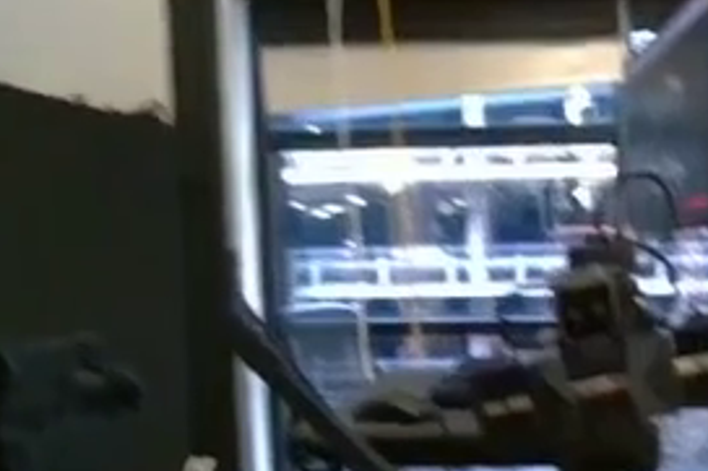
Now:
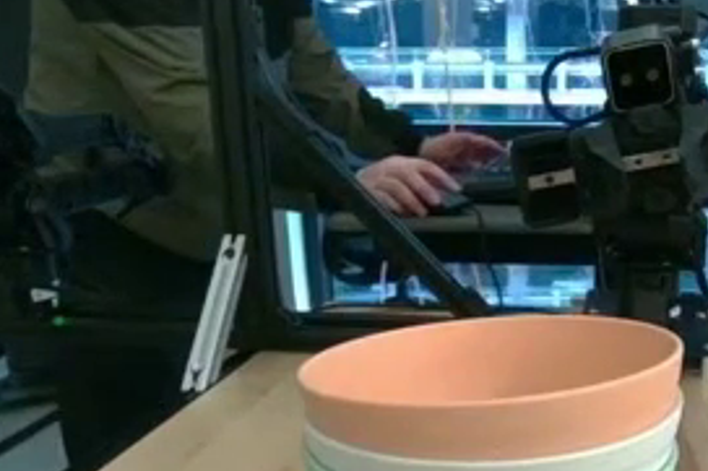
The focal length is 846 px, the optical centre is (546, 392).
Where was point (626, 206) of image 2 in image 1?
[579, 432]
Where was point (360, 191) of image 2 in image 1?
[326, 414]
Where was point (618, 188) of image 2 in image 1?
[571, 418]
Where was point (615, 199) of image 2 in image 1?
[569, 425]
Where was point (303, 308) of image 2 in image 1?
out of view
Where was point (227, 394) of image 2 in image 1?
out of view
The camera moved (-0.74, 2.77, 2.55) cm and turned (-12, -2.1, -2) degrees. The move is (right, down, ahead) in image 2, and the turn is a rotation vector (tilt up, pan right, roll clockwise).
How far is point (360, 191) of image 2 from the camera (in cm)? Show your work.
In image 1: (326, 414)
Lens distortion: small
Without the rotation = (326, 414) rotated by (12, 2.1, 2) degrees = (358, 228)
Parallax in y = 228 - 191 = 37 px
Pixels from centre = 228 - 392 = -164 px
Depth = (focal length * move down - pixels from centre * move ahead) / parallax = (846 * 2.77 - (-164) * 2.55) / 37 = (2343.42 - (-418.2)) / 37 = 2761.62 / 37 = 74.6 cm
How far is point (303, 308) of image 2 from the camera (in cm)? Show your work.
In image 1: out of view, so can't triangulate
Depth: about 86.8 cm
